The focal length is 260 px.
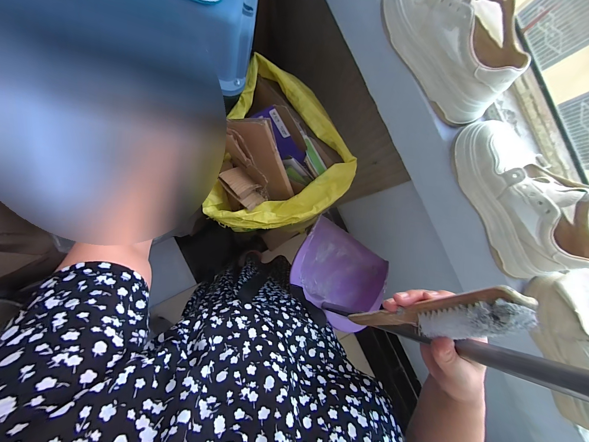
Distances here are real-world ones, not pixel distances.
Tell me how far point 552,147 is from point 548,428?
0.553 meters

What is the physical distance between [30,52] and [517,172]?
73.1 centimetres

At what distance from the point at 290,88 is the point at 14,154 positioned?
0.516m

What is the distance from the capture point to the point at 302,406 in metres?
0.257

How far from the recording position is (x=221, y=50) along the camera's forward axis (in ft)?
1.610

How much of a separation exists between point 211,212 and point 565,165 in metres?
0.644

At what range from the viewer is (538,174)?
0.370 meters

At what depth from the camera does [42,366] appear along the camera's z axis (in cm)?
17.6

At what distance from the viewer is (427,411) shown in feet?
1.074

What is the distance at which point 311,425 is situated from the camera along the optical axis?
24.3 centimetres

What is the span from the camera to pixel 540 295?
0.408 metres

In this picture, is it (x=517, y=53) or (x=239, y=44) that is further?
(x=239, y=44)

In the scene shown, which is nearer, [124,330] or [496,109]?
[124,330]

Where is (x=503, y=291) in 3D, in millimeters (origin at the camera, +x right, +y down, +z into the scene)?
(154, 52, 191)

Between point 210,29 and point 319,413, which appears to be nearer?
point 319,413

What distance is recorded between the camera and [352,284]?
2.539 ft

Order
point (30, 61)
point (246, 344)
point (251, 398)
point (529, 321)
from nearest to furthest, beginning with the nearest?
point (529, 321) → point (251, 398) → point (246, 344) → point (30, 61)

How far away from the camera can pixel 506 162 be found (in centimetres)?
35.7

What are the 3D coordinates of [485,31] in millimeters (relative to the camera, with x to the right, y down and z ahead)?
(280, -277, 379)

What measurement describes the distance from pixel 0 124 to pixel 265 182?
436 mm

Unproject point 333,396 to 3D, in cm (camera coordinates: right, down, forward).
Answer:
(4.2, 18.6, 27.6)

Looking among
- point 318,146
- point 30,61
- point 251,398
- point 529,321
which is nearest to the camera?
point 529,321

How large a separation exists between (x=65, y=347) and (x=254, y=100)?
60.2cm
